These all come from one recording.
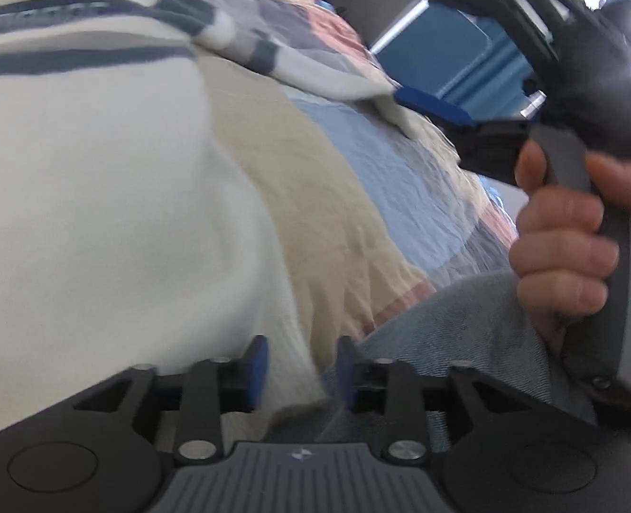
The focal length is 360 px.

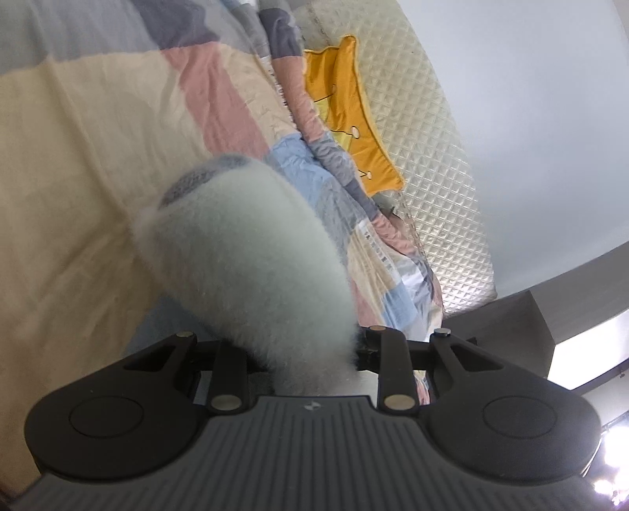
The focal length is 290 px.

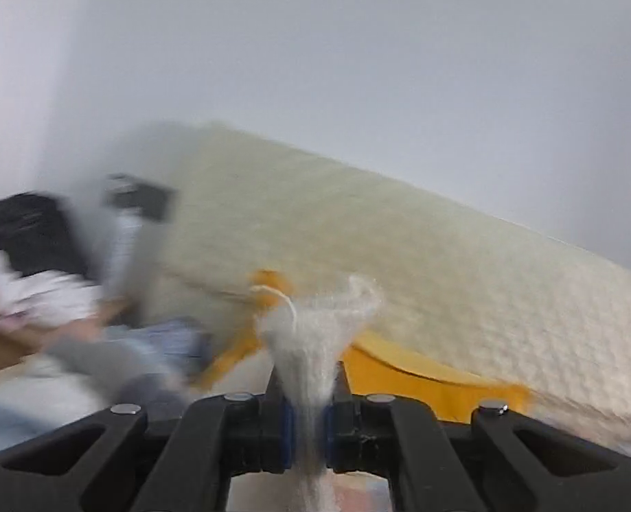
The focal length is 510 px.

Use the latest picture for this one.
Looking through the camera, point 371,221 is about one hundred twelve centimetres away.
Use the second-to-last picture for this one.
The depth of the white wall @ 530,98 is one hundred three centimetres.
